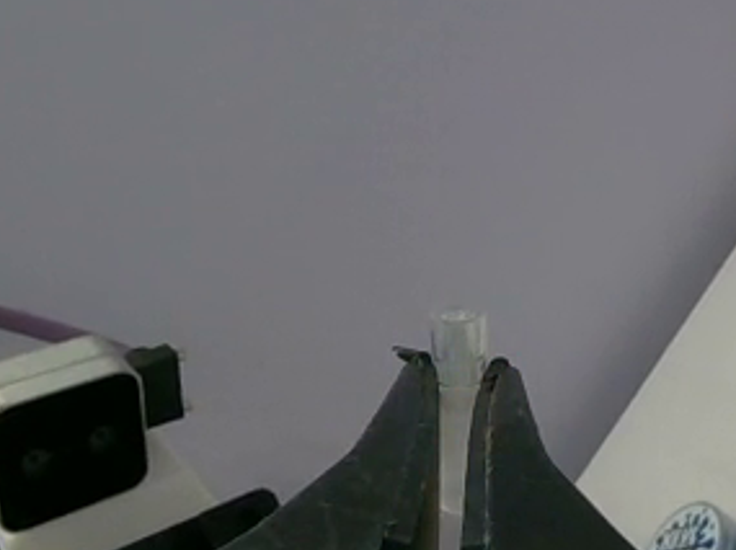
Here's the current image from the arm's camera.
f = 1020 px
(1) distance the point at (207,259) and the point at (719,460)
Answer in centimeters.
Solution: 40.8 centimeters.
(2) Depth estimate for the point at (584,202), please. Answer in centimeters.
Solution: 87.0 centimeters.
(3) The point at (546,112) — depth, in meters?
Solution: 0.860 meters.
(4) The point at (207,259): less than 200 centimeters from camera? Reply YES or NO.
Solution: YES.
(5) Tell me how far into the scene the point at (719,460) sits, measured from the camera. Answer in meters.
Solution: 0.675 meters.
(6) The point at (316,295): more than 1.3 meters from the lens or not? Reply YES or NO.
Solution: NO.
